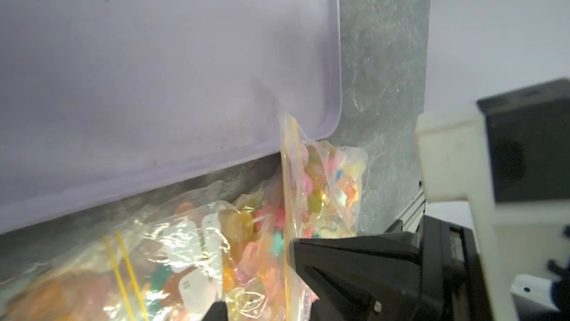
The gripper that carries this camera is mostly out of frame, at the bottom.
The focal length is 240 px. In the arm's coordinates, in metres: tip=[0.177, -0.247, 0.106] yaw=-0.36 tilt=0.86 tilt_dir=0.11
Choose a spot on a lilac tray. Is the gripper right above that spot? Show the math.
Lilac tray: at (104, 85)
Going straight down, the gripper lands at: (188, 265)
Offset right in the picture: about -0.031 m
Offset up in the picture: about 0.093 m
Picture right, in the arm's axes = (cos(yaw), sin(yaw)) = (cos(-0.36), sin(-0.36)) = (0.936, -0.352)
Picture up, in the arm's axes = (-sin(yaw), cos(yaw)) = (0.352, 0.936)
Move = offset right * picture right + offset up * picture up = -0.031 * (0.936, -0.352) + 0.093 * (0.352, 0.936) = (0.004, 0.098) m
Target = tip + move = (0.177, -0.247) + (0.004, 0.098) = (0.181, -0.149) m
Distance to move = sqrt(0.004^2 + 0.098^2) = 0.098 m
Lined up (within 0.02 m)? 0.098 >= 0.02, so no
